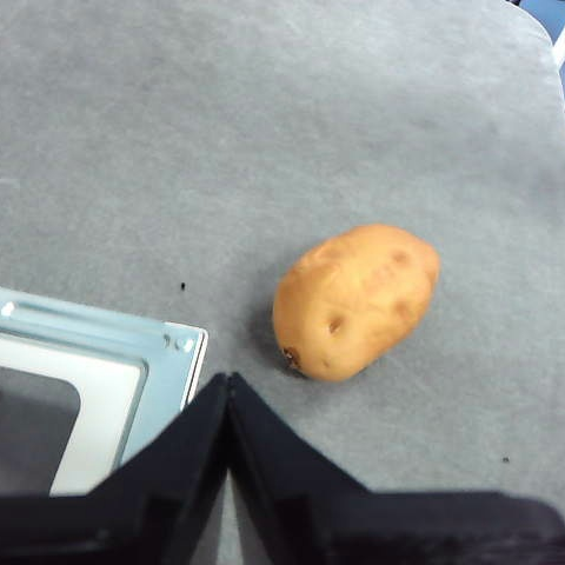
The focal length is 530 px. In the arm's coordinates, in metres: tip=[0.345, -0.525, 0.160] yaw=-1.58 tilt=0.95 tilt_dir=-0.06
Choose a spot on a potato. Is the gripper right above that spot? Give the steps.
Potato: at (356, 303)
Where the gripper would land: (207, 521)
Gap right in the picture ≈ 0.063 m
Gap up in the picture ≈ 0.082 m
Picture right, in the arm's axes = (cos(yaw), sin(yaw)) = (cos(-1.58), sin(-1.58)) = (-0.009, -1.000)
Picture up, in the arm's axes = (-sin(yaw), cos(yaw)) = (1.000, -0.009)
Move = gap right × picture right + gap up × picture up = 0.063 × (-0.009, -1.000) + 0.082 × (1.000, -0.009) = (0.081, -0.064) m
New position = tip + move = (0.345, -0.525) + (0.081, -0.064) = (0.426, -0.589) m
Distance to move = √(0.081² + (-0.064)²) = 0.103 m
Lined up (within 0.02 m)? 0.103 ≥ 0.02, so no
